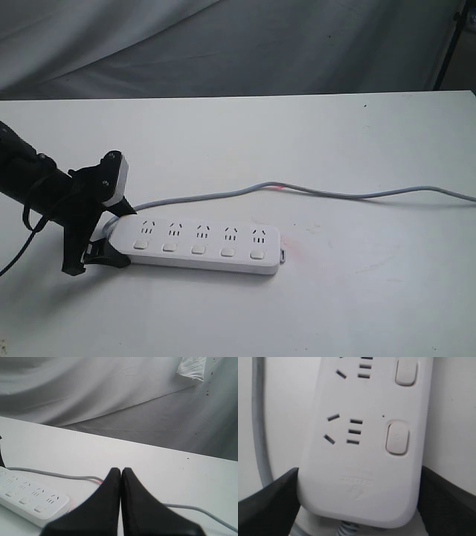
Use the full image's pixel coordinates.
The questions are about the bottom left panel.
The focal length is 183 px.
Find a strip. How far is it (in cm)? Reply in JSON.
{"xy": [29, 498], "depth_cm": 37.3}
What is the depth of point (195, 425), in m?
1.151
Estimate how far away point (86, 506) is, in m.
0.071
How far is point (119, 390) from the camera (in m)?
1.164
